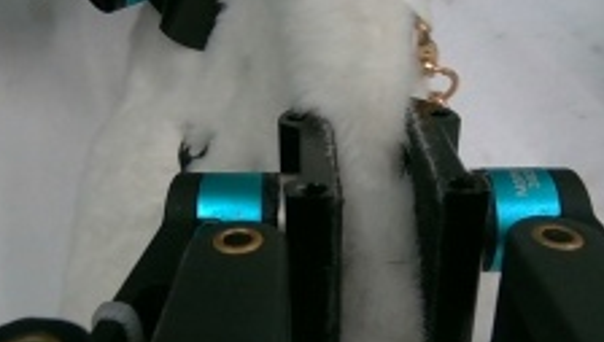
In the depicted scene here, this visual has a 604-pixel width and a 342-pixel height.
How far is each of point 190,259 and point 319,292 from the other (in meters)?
0.025

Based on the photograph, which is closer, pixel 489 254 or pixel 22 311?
pixel 489 254

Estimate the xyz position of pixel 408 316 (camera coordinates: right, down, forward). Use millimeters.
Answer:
(18, 25, 99)

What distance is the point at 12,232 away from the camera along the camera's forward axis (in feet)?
0.656

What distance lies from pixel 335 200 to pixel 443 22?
0.668 feet

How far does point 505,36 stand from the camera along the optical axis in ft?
0.848

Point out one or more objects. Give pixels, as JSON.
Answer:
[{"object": "small gold clasp", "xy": [432, 63]}]

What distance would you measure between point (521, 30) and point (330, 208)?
21.1 centimetres

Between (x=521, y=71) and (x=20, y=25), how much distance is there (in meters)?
0.228

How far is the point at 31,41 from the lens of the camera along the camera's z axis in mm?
270

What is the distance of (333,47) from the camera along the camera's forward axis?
109 millimetres

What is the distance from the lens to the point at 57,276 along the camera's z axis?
0.188 m

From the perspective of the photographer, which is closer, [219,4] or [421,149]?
[421,149]

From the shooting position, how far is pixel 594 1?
0.897 feet

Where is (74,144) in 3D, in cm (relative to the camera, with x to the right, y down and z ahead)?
(-8.7, -1.0, 22.6)

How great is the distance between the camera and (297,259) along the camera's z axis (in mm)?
86

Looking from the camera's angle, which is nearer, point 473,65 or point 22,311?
point 22,311

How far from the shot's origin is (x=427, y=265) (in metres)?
0.094
